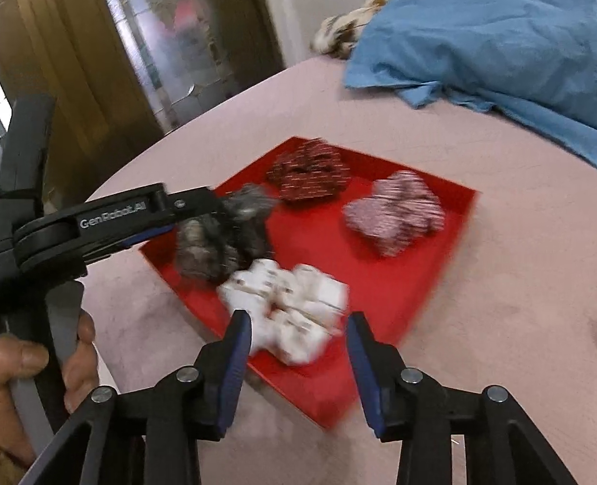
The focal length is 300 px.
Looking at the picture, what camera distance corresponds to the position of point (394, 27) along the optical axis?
473 millimetres

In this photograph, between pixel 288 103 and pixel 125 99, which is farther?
pixel 125 99

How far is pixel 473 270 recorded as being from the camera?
0.720 feet

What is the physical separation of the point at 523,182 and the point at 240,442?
1.281ft

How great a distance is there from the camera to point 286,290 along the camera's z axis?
210 mm

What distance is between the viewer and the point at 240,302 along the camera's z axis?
0.189 meters

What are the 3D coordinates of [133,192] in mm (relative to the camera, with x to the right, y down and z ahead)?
(-79, -24, 124)

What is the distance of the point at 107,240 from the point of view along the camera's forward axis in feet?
0.370

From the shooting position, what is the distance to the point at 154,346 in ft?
0.750

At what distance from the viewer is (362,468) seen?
137 mm

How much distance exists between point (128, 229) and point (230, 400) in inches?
3.53

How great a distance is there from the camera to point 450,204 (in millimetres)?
260

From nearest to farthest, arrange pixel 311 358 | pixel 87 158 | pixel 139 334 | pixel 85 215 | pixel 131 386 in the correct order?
pixel 85 215
pixel 311 358
pixel 131 386
pixel 139 334
pixel 87 158

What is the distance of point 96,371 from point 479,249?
305 millimetres

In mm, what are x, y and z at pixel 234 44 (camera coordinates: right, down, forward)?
(-241, -756, 924)

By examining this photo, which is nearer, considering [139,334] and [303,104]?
[139,334]

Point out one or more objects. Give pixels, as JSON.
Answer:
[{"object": "blue cloth", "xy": [543, 49]}]

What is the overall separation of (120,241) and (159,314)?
0.149m
